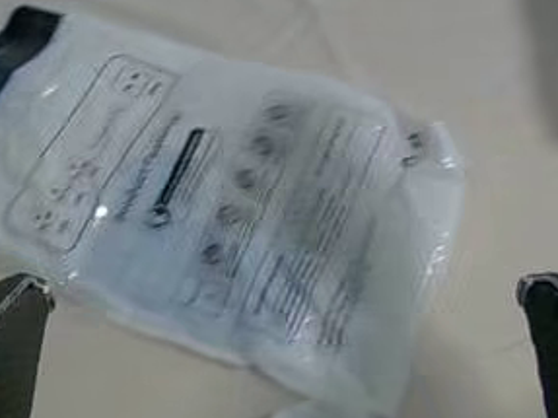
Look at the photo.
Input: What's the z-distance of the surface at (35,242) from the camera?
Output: 465 millimeters.
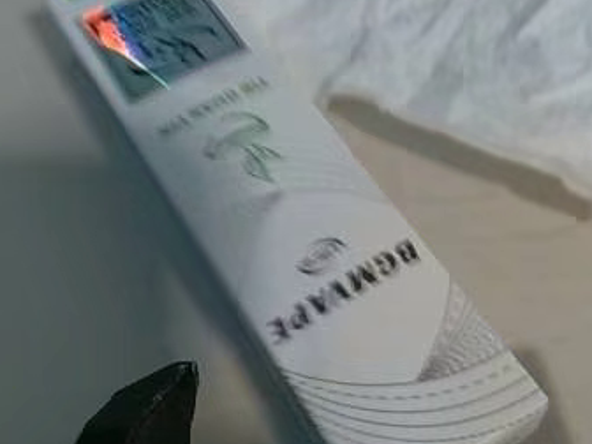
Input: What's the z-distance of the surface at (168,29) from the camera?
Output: 142 millimeters.
